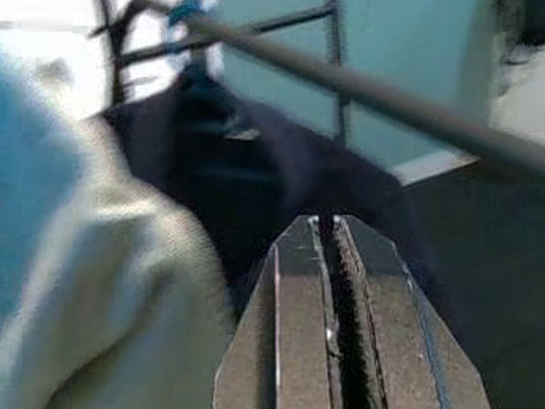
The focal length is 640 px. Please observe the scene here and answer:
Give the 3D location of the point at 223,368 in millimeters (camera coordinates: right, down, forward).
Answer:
(-6, 19, 78)

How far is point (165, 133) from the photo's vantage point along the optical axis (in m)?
0.530

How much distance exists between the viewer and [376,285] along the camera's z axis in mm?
84

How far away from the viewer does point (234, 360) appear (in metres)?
0.078

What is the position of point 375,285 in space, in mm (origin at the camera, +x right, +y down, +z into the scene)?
(13, 10, 84)

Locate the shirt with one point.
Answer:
(37,300)

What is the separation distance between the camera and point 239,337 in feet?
0.267

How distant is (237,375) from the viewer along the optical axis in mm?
76

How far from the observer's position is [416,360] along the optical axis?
75mm

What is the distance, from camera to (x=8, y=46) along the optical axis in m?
0.217

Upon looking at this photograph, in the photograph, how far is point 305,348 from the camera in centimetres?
7.5
